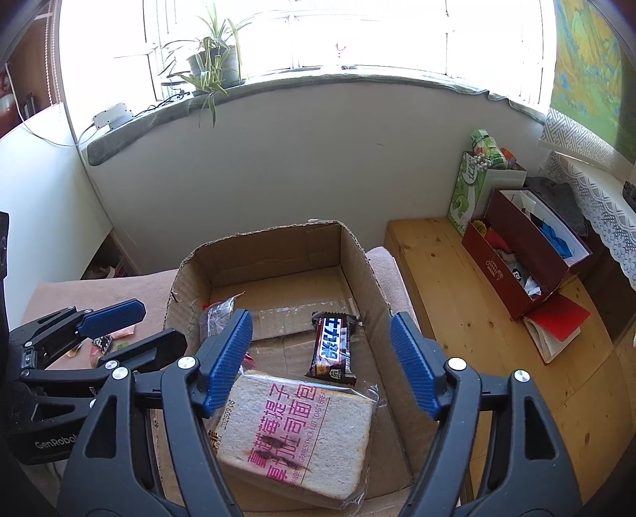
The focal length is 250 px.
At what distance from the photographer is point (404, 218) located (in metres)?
0.744

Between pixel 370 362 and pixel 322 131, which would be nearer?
pixel 370 362

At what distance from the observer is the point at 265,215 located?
0.686m

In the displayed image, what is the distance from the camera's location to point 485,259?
1.774 ft

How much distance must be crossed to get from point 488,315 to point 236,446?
0.578 m

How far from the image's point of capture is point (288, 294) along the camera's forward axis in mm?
256

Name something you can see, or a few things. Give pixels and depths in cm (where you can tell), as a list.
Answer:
- cardboard box (369, 274): 19.7 cm
- chocolate bar (332, 344): 18.6 cm
- wooden floor (449, 286): 54.5 cm
- lace-edged cloth (596, 210)
- potted plant (210, 59): 31.7 cm
- window (301, 35)

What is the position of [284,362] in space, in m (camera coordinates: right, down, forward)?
(-0.032, 0.099, 0.201)

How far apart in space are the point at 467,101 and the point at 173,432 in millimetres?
758

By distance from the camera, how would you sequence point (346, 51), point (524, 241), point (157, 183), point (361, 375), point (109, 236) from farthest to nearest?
point (346, 51)
point (109, 236)
point (157, 183)
point (524, 241)
point (361, 375)

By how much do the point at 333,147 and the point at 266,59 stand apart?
2.797 feet

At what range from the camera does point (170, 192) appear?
594 mm

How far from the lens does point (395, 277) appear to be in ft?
0.870

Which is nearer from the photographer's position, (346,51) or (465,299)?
(465,299)

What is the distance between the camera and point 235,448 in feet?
0.379

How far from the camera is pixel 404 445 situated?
5.29 inches

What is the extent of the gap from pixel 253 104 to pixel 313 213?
0.347 m

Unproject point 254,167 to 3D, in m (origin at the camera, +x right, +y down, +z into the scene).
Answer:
(-0.165, -0.213, 0.586)
